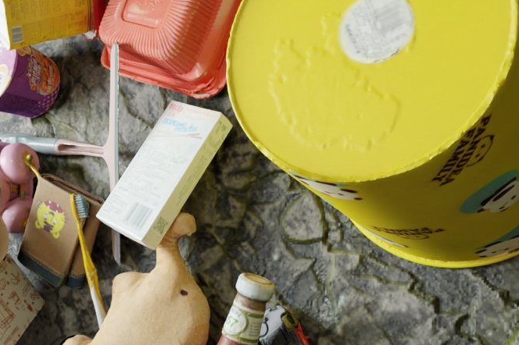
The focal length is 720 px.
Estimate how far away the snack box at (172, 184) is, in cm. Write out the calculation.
Edges: (204, 108), (125, 236)
Real span ≈ 16.0 cm
Apparent span = sqrt((204 - 125)^2 + (236 - 108)^2) = 150 px
Distance from the camera = focal length * real span / apparent span = 720 * 16.0 / 150 = 76.8 cm
